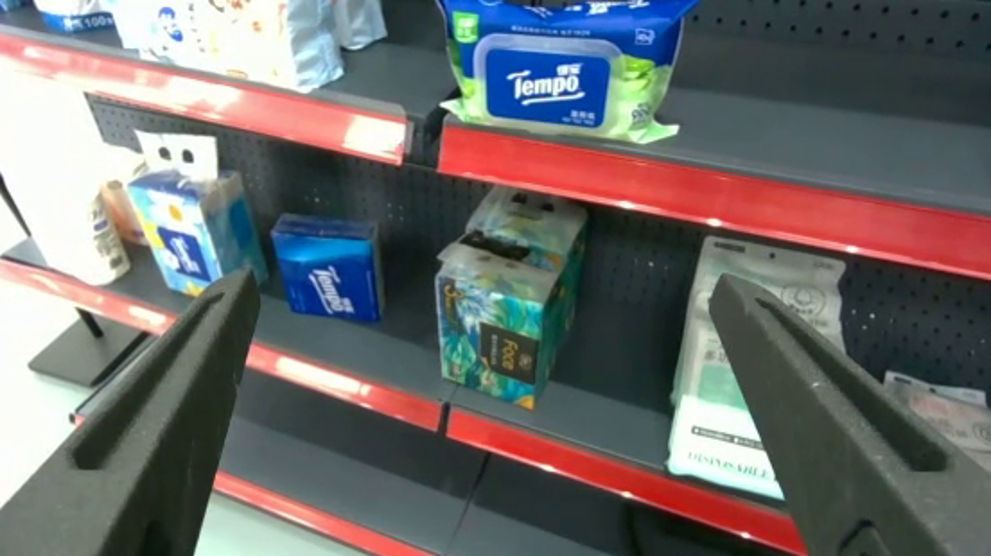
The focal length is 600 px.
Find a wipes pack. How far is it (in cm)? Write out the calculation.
Position in the image: (562, 67)
Opposite edges: (451, 61), (671, 68)
Apparent size = √((671 − 451)² + (68 − 61)²) = 220 px
Actual size ≈ 16.8 cm
Distance = focal length × actual size / apparent size = 600 × 16.8 / 220 = 45.8 cm
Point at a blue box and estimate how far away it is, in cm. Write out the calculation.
Position in the image: (327, 269)
Opposite edges: (277, 262), (378, 274)
Apparent size = √((378 − 277)² + (274 − 262)²) = 102 px
Actual size ≈ 14.5 cm
Distance = focal length × actual size / apparent size = 600 × 14.5 / 102 = 85.3 cm
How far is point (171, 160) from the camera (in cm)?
82.0
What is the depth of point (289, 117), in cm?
54.6
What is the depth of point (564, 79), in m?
0.442
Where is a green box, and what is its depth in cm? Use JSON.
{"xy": [508, 300], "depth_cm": 64.7}
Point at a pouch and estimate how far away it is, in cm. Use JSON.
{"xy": [713, 402], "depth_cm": 68.6}
